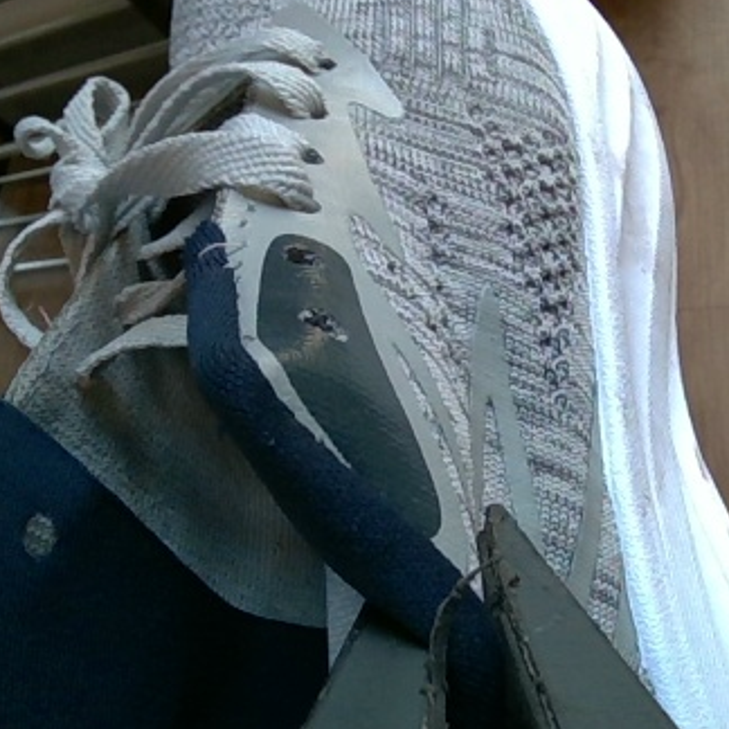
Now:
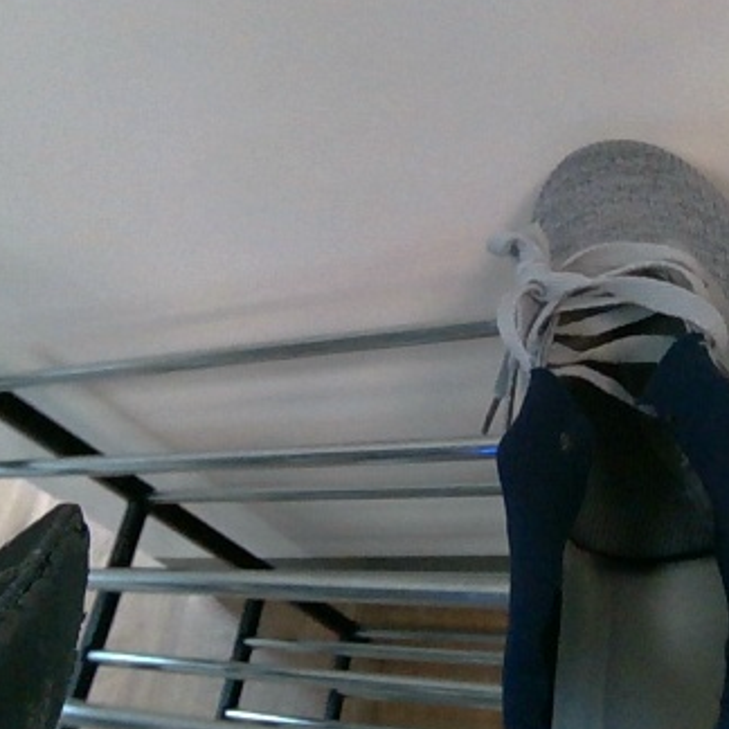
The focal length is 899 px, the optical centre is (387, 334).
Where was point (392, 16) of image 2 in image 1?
out of view
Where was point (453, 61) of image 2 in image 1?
out of view
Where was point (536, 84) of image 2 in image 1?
out of view
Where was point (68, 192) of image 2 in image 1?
out of view
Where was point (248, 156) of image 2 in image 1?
out of view
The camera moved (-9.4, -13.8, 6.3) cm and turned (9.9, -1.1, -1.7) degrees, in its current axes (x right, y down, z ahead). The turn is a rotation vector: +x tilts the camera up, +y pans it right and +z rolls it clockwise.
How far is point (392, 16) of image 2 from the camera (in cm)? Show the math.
Match in image 1: out of view, so can't triangulate
Estimated depth ~ 30.5 cm
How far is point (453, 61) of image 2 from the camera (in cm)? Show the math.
Match in image 1: out of view, so can't triangulate
Estimated depth ~ 31.6 cm
